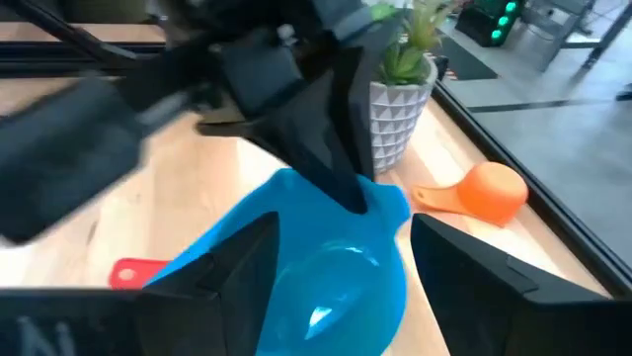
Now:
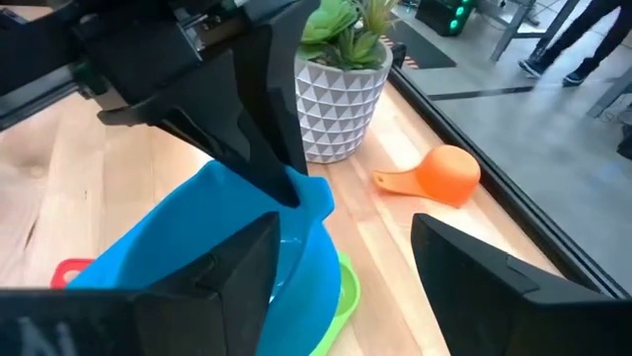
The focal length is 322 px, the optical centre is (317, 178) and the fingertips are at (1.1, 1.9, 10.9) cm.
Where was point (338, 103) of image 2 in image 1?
[380, 117]
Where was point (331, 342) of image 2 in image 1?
out of view
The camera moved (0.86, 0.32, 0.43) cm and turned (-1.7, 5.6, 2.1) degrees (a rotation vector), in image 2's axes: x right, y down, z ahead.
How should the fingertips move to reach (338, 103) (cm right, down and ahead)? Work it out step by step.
Same point in image 1: (380, 117)
Lens distortion: small
Corrected for the turn = (380, 117) rotated by (1.7, -5.6, -2.1) degrees = (346, 106)
Disparity in x = 346 - 338 = 8 px, too small to triangulate
Depth: about 32.4 cm
Right of the camera = (x - centre x) * depth / focal length = (338 - 317) * 32.4 / 322 = 2.1 cm
Down from the camera = (y - centre y) * depth / focal length = (103 - 178) * 32.4 / 322 = -7.5 cm
Offset = (right, down, depth) - fingertips = (2.1, -7.5, 32.4) - (1.1, 1.9, 10.9) = (1.0, -9.4, 21.5) cm
Would the fingertips close on that exact spot? no
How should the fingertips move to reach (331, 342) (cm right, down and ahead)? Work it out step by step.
Same point in image 1: out of view, so can't triangulate
Depth: about 23.6 cm
Right of the camera = (x - centre x) * depth / focal length = (331 - 317) * 23.6 / 322 = 1.0 cm
Down from the camera = (y - centre y) * depth / focal length = (342 - 178) * 23.6 / 322 = 12.0 cm
Offset = (right, down, depth) - fingertips = (1.0, 12.0, 23.6) - (1.1, 1.9, 10.9) = (-0.1, 10.1, 12.7) cm
Would the fingertips close on that exact spot? no
